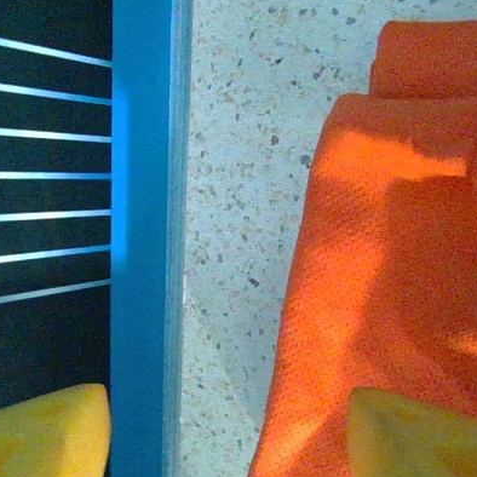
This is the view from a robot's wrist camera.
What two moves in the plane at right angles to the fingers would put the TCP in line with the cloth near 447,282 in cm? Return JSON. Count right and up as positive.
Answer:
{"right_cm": 5, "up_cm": 1}
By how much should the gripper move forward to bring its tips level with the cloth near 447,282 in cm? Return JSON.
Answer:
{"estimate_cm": 3}
